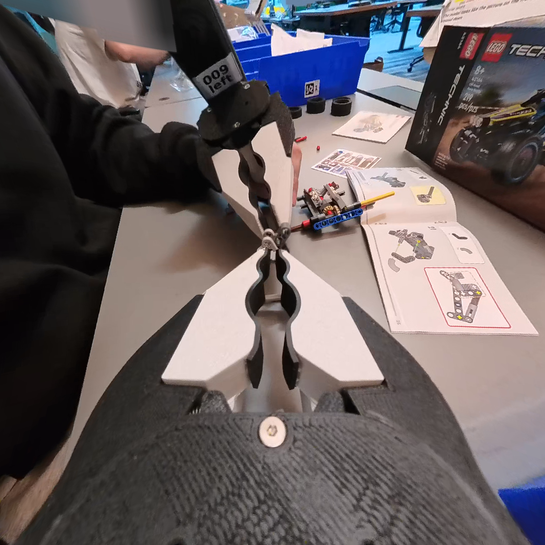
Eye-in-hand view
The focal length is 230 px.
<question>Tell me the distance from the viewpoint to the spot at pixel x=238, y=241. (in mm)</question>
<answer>267 millimeters</answer>
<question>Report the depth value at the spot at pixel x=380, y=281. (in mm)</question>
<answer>210 millimeters</answer>
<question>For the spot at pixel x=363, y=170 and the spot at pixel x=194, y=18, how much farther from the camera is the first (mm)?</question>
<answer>189 millimeters</answer>
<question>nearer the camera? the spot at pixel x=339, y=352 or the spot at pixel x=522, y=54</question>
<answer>the spot at pixel x=339, y=352</answer>
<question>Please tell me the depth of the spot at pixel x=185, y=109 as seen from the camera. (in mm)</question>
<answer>662 millimeters</answer>
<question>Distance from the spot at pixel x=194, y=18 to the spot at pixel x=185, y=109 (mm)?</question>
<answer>625 millimeters</answer>
